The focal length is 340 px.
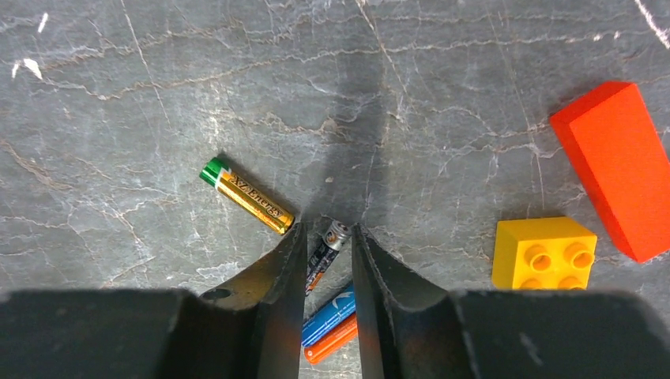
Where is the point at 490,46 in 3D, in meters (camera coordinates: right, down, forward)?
(0.059, -0.054, 0.128)

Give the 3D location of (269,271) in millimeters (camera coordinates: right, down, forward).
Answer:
(-17, 22, 92)

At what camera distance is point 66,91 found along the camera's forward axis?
133mm

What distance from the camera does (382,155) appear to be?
0.466 ft

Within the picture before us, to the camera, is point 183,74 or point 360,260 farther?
point 183,74

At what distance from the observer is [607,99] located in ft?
0.401

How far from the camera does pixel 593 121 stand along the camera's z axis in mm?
125

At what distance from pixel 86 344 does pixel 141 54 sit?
0.128 metres

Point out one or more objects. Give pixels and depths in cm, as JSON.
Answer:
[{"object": "blue battery", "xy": [328, 314], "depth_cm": 16.0}, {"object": "gold battery", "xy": [246, 195], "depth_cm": 13.9}, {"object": "yellow brick", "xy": [543, 253], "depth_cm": 13.2}, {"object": "dark battery", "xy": [325, 251], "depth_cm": 14.8}, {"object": "red block", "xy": [620, 167], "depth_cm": 13.0}]

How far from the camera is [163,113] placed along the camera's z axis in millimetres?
136

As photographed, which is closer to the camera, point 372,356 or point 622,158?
point 372,356

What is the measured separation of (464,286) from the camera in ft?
0.538

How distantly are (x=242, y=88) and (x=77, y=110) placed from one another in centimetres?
6.8

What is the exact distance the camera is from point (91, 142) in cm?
14.0

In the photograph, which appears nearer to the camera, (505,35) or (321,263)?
(505,35)

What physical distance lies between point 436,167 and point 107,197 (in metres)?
0.143

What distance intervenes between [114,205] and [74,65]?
5.8 centimetres

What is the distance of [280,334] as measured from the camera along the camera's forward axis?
0.232 ft
